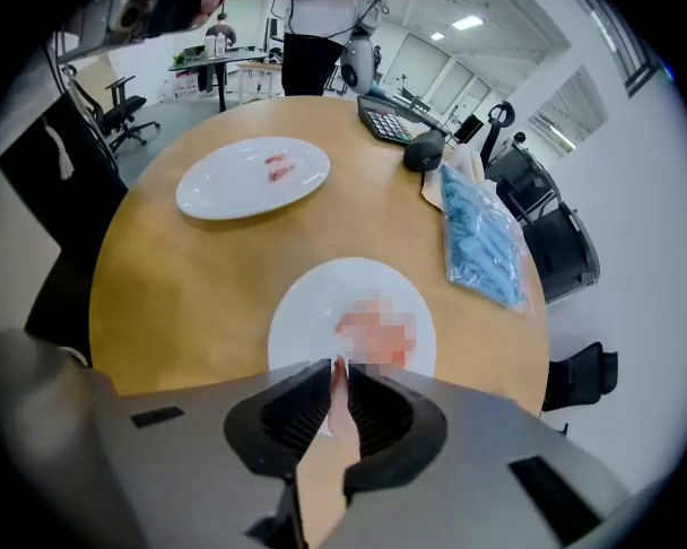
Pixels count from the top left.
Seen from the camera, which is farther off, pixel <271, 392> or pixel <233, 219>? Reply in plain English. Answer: In this photo, of pixel <271, 392> and pixel <233, 219>, the more distant one is pixel <233, 219>.
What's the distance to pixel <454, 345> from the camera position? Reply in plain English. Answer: The image puts pixel <454, 345> at a depth of 17.1 centimetres.
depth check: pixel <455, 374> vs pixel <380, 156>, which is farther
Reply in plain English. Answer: Between pixel <455, 374> and pixel <380, 156>, the greater distance from the camera belongs to pixel <380, 156>.
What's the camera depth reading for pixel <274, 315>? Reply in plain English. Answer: The range from the camera to pixel <274, 315> is 12.7 centimetres.
